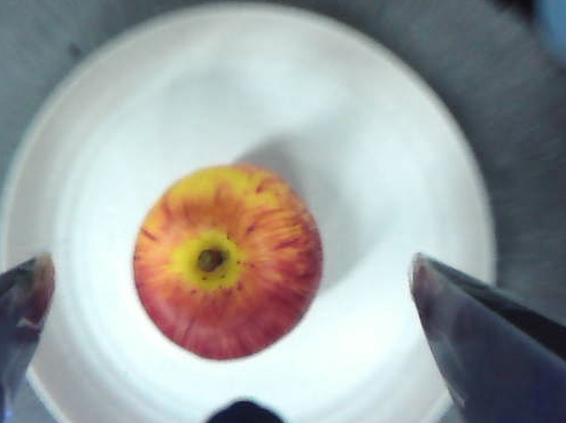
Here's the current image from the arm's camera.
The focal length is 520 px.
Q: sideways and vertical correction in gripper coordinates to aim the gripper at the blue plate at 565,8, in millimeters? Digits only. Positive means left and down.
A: (-131, -57)
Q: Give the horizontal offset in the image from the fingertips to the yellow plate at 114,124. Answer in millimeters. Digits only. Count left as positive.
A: +56
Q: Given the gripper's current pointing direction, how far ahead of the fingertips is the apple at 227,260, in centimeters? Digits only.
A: 3.0
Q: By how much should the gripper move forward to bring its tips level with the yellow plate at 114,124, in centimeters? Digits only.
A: 11.6
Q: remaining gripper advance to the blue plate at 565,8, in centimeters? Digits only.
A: 10.0
